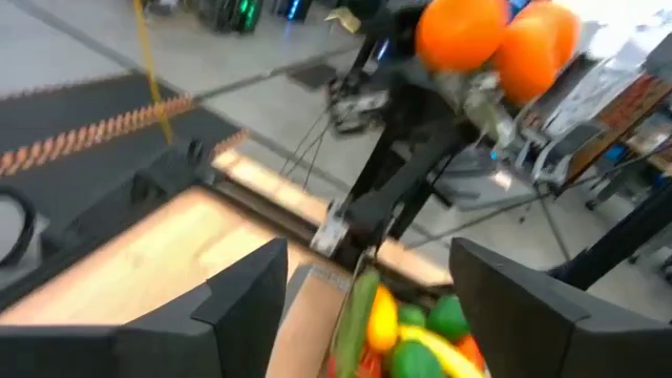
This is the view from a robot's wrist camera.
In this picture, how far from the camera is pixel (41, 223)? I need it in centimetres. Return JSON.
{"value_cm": 137}
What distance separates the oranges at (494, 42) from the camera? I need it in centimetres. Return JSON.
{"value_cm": 30}
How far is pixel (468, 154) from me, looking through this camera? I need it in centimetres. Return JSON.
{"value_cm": 135}
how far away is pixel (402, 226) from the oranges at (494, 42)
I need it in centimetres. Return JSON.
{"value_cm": 164}
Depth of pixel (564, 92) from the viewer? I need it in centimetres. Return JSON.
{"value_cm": 514}
